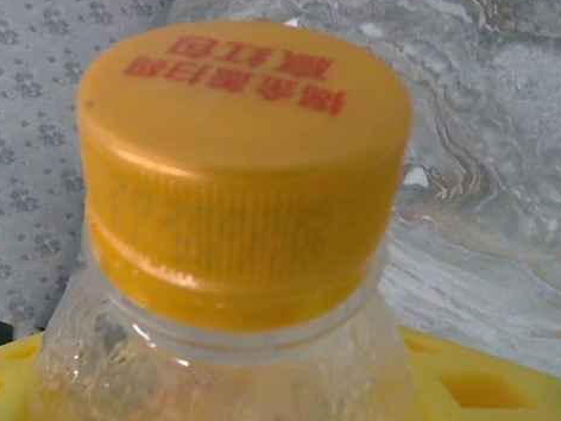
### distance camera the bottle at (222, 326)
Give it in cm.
Close to 6.0 cm.

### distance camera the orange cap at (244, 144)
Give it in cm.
Close to 5.5 cm.

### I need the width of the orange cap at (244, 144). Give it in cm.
4.1 cm, roughly.

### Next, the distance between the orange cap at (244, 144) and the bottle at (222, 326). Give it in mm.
Around 24 mm, point to point.

